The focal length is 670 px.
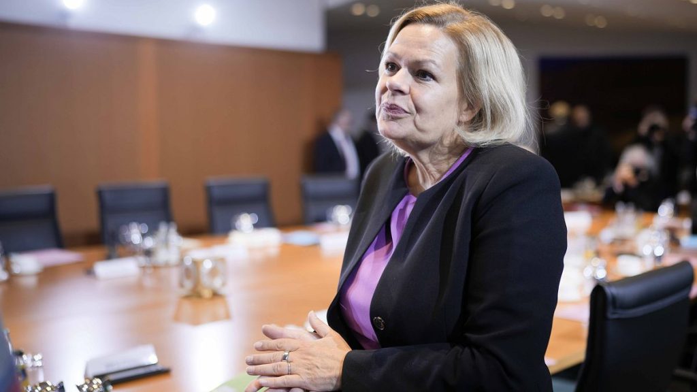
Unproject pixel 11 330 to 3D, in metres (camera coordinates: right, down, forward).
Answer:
(-1.04, 0.41, 2.07)

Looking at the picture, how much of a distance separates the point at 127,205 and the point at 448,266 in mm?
3387

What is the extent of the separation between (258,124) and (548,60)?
622 centimetres

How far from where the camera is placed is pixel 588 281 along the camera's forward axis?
2.53 meters

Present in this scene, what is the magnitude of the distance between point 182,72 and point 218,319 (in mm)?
4977

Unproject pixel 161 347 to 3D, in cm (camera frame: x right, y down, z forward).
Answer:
(-52, 42, 188)

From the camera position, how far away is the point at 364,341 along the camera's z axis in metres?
1.58

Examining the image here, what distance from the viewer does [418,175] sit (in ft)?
5.49

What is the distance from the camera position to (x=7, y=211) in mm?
3809

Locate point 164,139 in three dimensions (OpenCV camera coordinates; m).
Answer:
(-1.81, -0.55, 6.60)

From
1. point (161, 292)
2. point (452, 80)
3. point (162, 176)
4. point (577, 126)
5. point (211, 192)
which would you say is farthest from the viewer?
point (577, 126)

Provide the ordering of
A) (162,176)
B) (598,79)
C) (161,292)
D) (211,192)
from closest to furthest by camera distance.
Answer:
(161,292) < (211,192) < (162,176) < (598,79)

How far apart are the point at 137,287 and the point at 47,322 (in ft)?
1.75

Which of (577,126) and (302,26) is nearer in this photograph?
(302,26)

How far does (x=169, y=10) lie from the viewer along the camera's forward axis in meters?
6.60

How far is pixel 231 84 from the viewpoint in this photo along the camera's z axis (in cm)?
712

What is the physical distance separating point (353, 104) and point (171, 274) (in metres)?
8.62

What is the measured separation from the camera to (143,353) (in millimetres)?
1703

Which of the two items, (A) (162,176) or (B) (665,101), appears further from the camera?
(B) (665,101)

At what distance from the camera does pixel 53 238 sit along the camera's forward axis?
397 centimetres

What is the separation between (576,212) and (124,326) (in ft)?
10.1

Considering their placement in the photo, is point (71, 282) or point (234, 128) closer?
point (71, 282)

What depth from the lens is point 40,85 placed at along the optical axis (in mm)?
5805
